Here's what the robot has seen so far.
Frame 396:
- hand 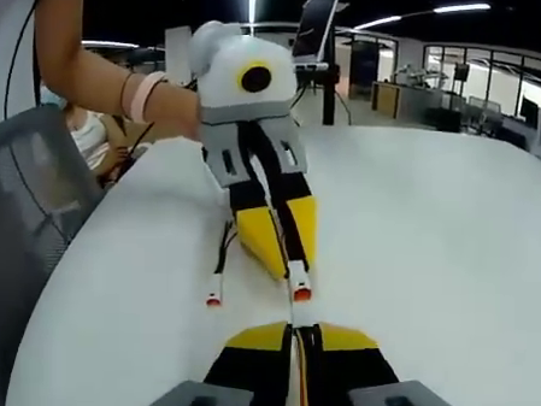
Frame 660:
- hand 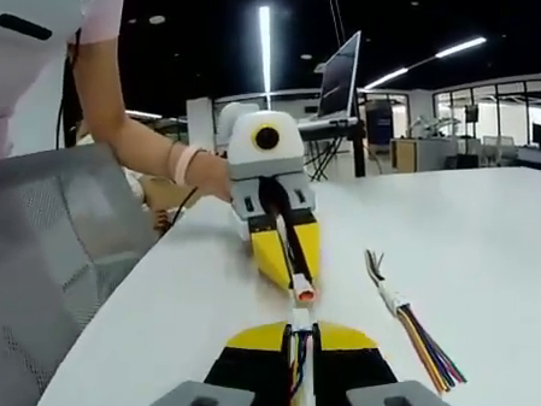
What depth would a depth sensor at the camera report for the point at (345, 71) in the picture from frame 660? 61.1 centimeters
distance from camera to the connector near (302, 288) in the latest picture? 15.6 centimeters
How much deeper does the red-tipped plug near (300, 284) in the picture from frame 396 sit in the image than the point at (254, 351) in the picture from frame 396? 6.8 centimeters
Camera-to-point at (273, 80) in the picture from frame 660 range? 496.4 centimeters
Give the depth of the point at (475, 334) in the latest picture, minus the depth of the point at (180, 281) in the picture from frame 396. -8.1 centimeters
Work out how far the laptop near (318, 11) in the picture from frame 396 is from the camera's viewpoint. 52.5 centimeters
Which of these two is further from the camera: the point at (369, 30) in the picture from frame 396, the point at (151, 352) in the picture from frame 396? the point at (369, 30) in the picture from frame 396
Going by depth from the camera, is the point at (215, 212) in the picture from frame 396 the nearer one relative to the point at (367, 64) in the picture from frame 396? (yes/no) yes
